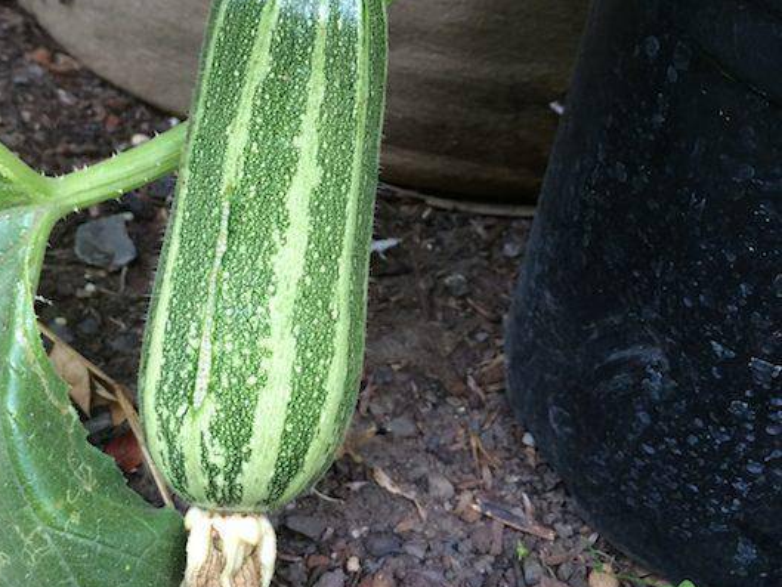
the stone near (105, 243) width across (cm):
3.0
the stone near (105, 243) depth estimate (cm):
96.8
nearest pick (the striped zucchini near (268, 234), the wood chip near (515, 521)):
striped zucchini
